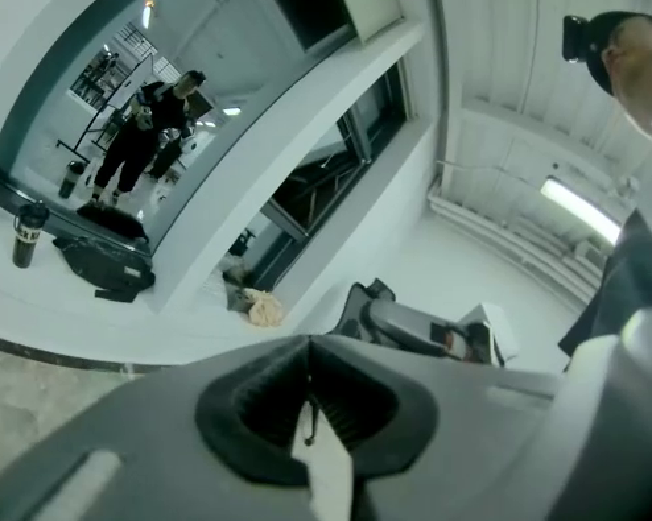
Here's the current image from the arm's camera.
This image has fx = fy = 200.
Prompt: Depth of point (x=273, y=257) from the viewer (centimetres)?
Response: 143.4 centimetres

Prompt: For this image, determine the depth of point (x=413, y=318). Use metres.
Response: 0.162 metres

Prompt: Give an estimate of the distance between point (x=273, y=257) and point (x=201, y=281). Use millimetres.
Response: 794 millimetres

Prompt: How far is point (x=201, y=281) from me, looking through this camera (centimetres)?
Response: 65.0 centimetres

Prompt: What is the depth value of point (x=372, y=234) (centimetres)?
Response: 159.1 centimetres

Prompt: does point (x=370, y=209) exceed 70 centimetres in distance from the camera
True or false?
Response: true

